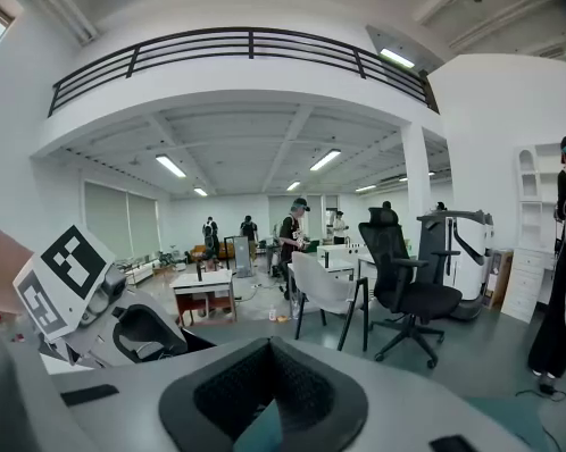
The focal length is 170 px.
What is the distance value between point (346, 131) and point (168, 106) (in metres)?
2.710

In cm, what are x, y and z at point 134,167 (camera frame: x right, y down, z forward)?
(-331.0, -146.6, 311.6)

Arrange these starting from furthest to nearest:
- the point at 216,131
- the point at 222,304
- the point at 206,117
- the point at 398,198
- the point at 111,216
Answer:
the point at 398,198 → the point at 111,216 → the point at 216,131 → the point at 206,117 → the point at 222,304

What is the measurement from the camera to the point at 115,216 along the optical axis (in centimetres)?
310.8

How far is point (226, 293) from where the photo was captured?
1894 millimetres

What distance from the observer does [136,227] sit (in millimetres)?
4090

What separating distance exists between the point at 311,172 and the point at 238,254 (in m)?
3.058

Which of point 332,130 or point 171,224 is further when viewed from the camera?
point 171,224

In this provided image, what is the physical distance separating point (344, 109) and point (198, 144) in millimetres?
2124

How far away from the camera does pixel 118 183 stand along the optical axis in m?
3.106

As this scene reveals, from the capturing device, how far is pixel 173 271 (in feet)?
14.682

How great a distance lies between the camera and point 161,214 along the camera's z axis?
15.422 ft

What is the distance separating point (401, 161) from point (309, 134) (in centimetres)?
287.6

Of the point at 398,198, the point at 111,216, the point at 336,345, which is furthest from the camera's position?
the point at 398,198

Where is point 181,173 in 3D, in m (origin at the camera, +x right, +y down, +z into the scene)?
(-2.110, -1.176, 3.279)

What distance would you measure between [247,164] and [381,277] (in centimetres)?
395.9

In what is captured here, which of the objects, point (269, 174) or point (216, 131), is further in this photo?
point (269, 174)

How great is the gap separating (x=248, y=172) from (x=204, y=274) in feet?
11.637

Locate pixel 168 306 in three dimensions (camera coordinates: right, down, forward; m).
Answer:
(-1.993, 1.345, 2.408)

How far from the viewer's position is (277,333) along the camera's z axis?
1.368m

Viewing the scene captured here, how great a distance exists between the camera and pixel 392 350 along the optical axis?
982mm

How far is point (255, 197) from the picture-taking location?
197.21 inches

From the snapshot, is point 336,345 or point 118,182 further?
point 118,182
